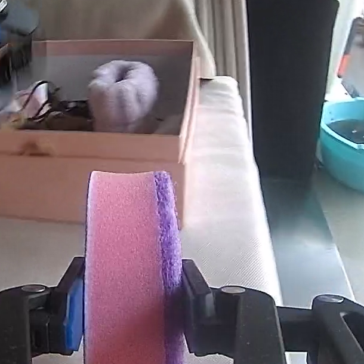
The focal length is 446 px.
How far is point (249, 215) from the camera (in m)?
0.299
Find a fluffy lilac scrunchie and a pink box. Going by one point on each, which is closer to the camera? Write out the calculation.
Fluffy lilac scrunchie: pixel (124, 95), depth: about 32.3 cm
Pink box: pixel (54, 173), depth: about 28.1 cm
Compare the depths: 28.1 < 32.3
Closer: pink box
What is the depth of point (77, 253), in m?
0.277
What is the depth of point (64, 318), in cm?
9.7
